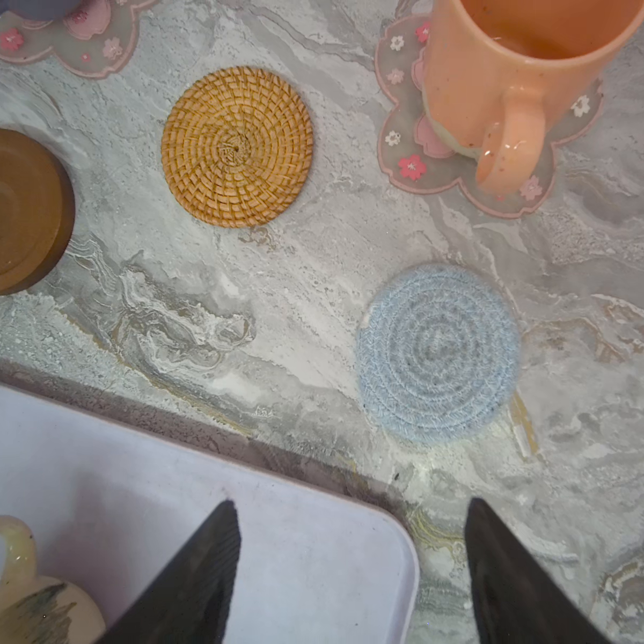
Q1. Pushing it toward the image centre, which direction does the grey-blue coaster at pixel (437, 336) go: left or right?
[A] right
[B] left
A1. B

Q2. Of the left or right border of the picture, which does the pink flower coaster at pixel (93, 36) sit nearer to?
[A] left
[B] right
A2. A

Q3. Splitting the image down the middle and listing items per half, on which half's list, left or right, does the grey-blue coaster at pixel (437, 336) appear?
[A] right
[B] left
A3. A

Q4. Which half of the photo should I crop off to remove the pink flower coaster at pixel (93, 36), left or right?
[A] right
[B] left
A4. B

